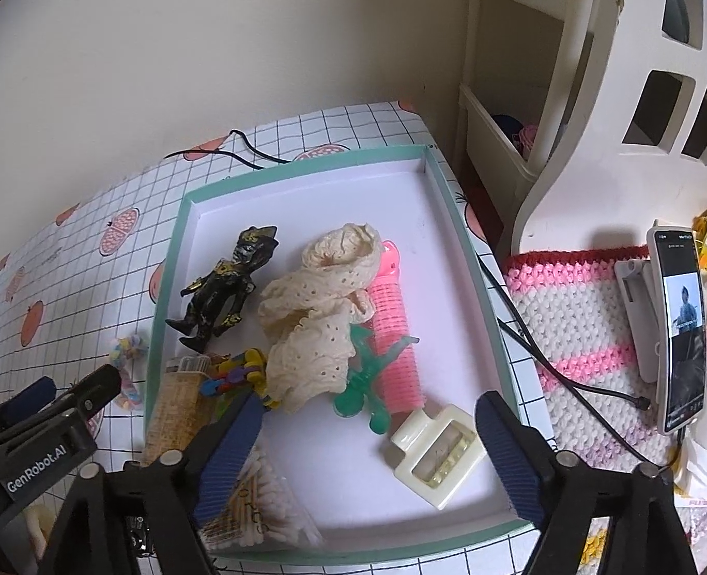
1. How far from the camera would you say point [589, 402] is?
Roughly 17.4 centimeters from the viewpoint.
2. Distance from point [311, 443] to point [486, 562]?
Roughly 13.9 centimeters.
3. What's the distance from my viewpoint to point [486, 562]?
About 12.7 centimeters.
4. Of point [311, 443] and point [417, 452], which is a longer way from the camera?
Point [311, 443] is more distant.
5. From the viewpoint of this shot, is point [436, 190] under 14 centimeters away?
no
